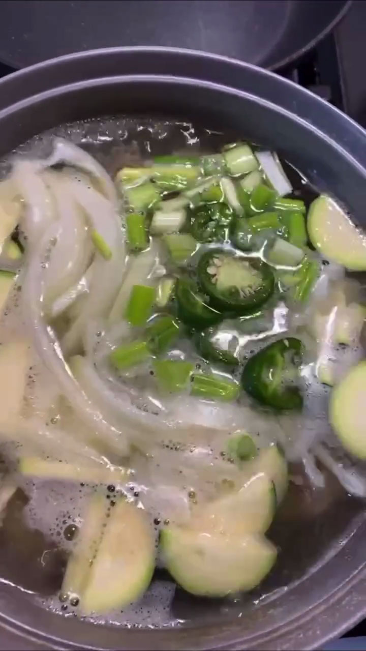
line length the sliced white onion located at (57, 355) to the sliced zucchini located at (216, 560):
10 centimetres
viewer distance to the sliced white onion located at (57, 355):
36 centimetres
spatial distance the chopped green onion located at (213, 387) to the green onion white stem piece located at (274, 172):
10 centimetres
est. distance the spot at (120, 410) to the green chili pepper ring located at (234, 280):
7 centimetres
depth to the chopped green onion located at (213, 387):
36 centimetres
